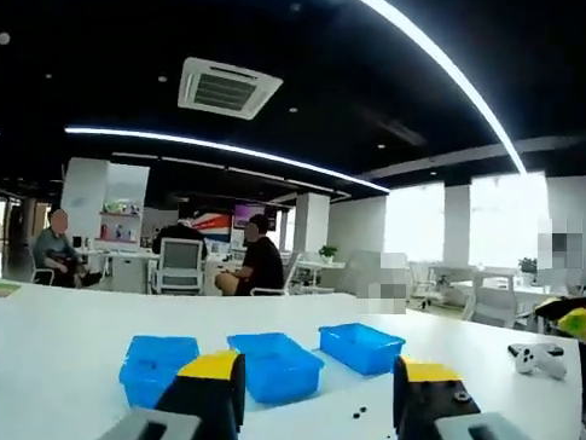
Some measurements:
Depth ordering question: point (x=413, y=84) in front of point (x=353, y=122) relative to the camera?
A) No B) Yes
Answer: B) Yes
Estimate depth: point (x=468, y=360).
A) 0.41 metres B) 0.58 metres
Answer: A) 0.41 metres
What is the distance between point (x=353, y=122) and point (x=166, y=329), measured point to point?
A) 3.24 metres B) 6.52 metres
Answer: A) 3.24 metres
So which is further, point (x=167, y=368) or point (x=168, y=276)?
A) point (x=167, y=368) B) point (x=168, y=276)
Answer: B) point (x=168, y=276)
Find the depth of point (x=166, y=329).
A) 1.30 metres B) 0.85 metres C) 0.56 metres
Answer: C) 0.56 metres
